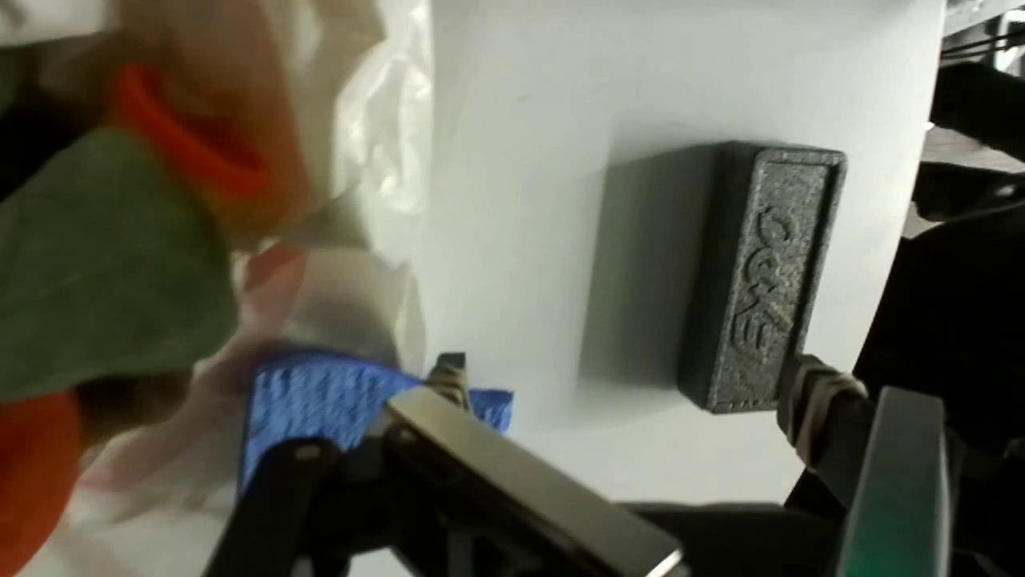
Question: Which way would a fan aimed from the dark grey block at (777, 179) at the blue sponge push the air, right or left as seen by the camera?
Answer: Left

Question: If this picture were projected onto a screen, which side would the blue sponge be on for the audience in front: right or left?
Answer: Left

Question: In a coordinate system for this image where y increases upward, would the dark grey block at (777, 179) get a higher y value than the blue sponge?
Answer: Yes

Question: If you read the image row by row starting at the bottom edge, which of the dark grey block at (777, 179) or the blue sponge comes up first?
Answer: The blue sponge

